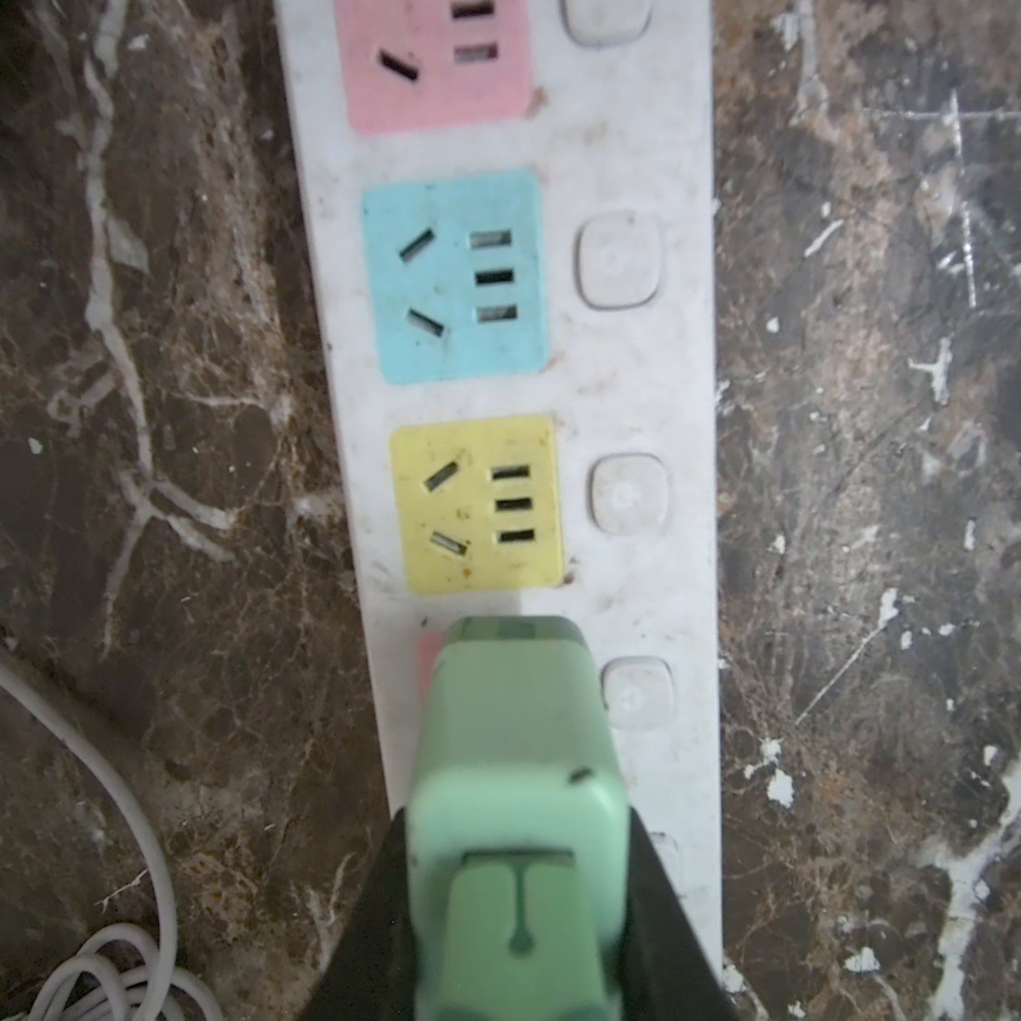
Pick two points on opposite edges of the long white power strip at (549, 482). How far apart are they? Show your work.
True size ~ 7.4 cm
Edge pixels: (344, 485), (713, 481)
Size in the image = sqrt((713 - 344)**2 + (485 - 481)**2) = 369 px
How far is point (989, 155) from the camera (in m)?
0.129
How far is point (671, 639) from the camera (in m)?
0.121
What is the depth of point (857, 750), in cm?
15.9
